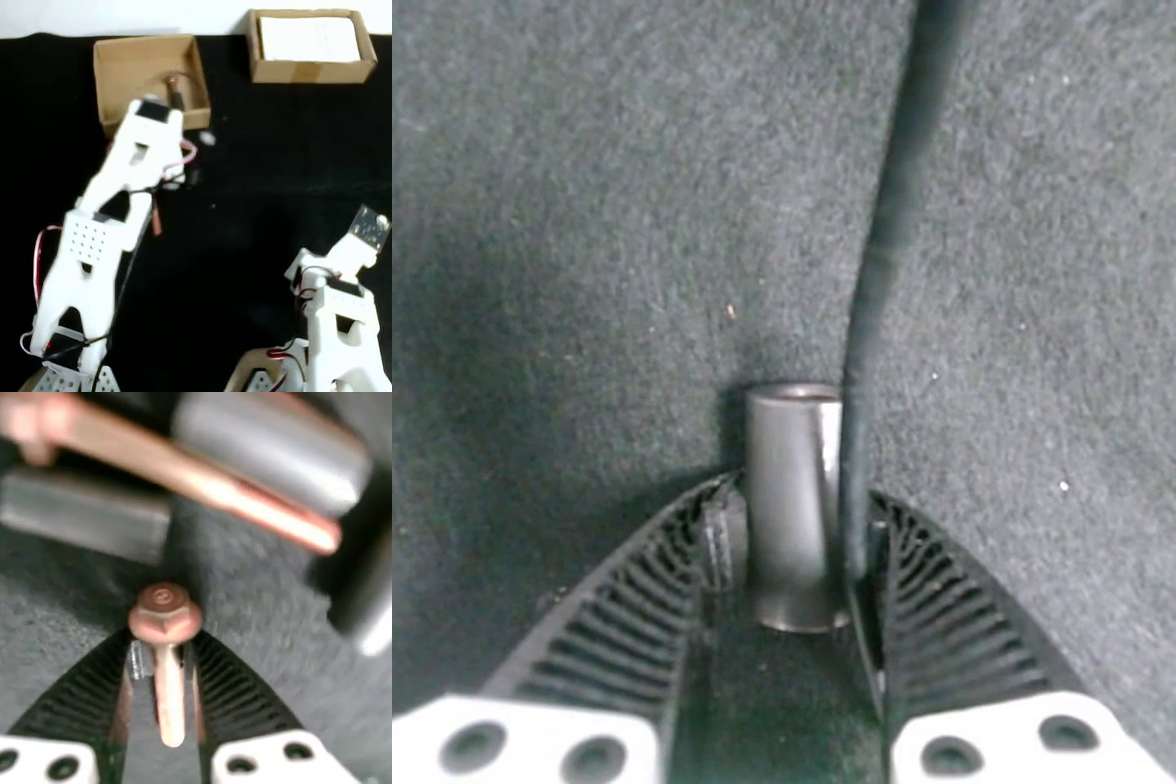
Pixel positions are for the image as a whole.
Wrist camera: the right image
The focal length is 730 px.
**If I'm looking through this camera, how far away is the point at 479,494?**
About 129 millimeters.

**How far back from the lens is the point at 849,495?**
About 105 millimeters.

**depth of the point at 517,392**
About 125 millimeters.

**Find the distance between the dark metal sleeve @ 789,450 and the camera.**
About 105 millimeters.

